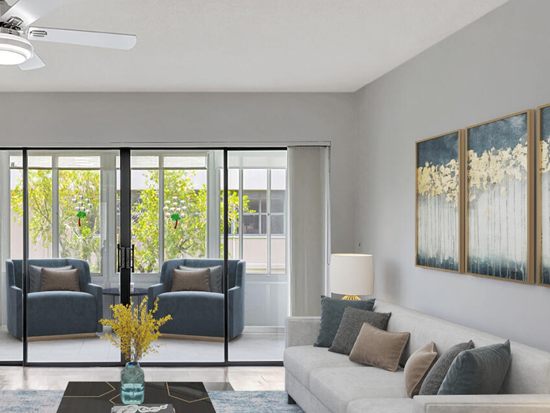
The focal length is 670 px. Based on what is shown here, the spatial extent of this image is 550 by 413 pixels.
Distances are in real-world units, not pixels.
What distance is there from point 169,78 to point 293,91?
4.39ft

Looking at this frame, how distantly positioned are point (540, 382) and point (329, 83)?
3.55 metres

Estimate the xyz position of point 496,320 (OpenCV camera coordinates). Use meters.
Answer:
(1.22, 0.65, 4.20)

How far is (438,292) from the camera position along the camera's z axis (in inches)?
195

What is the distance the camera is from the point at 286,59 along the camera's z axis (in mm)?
5178

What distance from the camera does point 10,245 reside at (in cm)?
619

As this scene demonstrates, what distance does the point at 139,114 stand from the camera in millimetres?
6243

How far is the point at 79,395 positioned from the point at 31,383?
69.6 inches

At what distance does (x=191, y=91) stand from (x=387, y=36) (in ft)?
7.23

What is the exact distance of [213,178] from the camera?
6.57 m

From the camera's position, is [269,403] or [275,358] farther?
[275,358]

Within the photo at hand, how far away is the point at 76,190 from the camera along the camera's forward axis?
6306 mm

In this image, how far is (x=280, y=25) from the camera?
4277 millimetres

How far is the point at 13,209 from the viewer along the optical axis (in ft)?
20.3

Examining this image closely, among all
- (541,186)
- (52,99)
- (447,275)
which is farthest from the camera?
(52,99)

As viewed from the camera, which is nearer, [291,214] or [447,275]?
[447,275]

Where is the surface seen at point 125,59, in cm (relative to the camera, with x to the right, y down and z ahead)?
(-112, -110, 491)

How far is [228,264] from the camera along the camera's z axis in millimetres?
6649

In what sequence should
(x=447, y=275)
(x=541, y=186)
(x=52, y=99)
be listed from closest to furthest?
(x=541, y=186) → (x=447, y=275) → (x=52, y=99)

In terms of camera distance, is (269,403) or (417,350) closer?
(417,350)

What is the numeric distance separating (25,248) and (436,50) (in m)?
3.96

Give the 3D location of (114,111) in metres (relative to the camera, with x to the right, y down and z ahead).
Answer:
(-1.52, -0.90, 6.19)

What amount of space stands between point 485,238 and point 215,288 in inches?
120
